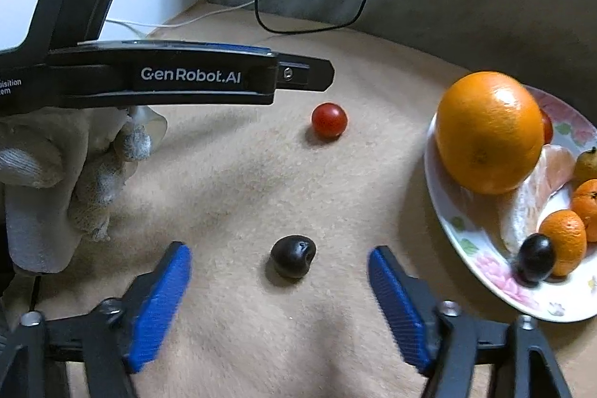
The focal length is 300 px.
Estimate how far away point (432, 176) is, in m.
0.14
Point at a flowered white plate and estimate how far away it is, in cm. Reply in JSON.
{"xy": [467, 215], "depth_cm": 13.4}
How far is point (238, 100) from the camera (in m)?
0.10
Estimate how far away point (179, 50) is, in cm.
8.4
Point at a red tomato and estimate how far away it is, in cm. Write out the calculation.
Location: (328, 118)
Opposite edges: (311, 120), (347, 120)
Size in the image = 347 - 311 = 36 px
Actual size ≈ 2.5 cm
Depth = focal length · actual size / size in the image = 300 · 2.5 / 36 = 20.8 cm
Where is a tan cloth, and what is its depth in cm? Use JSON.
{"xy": [273, 386], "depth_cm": 11.9}
